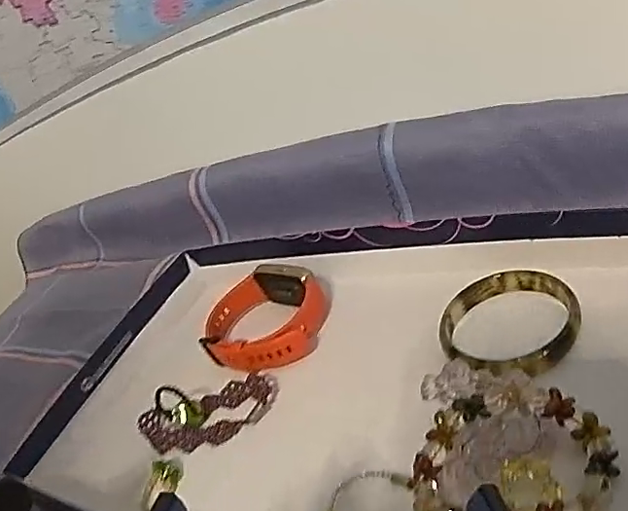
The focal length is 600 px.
The spot at (370, 400) from the spot at (600, 457), distance?
A) 15 cm
B) 7 cm
C) 10 cm
D) 21 cm
C)
Which of these two is further from the camera: the spot at (600, 457), the spot at (397, 486)?
A) the spot at (397, 486)
B) the spot at (600, 457)
A)
If I drew a straight line from the spot at (122, 284) to the spot at (557, 127), how long would it be?
A) 33 cm
B) 19 cm
A)
What is the distance between the camera and the spot at (557, 127)?
A) 31 cm
B) 19 cm
C) 52 cm
A)
What's the distance to the spot at (145, 10) from the camera position?
A) 41 cm
B) 10 cm
C) 16 cm
D) 25 cm
A)
Is the spot at (370, 400) farther from the camera than the spot at (122, 284), or is it the other way around?
A) the spot at (122, 284)
B) the spot at (370, 400)
A)
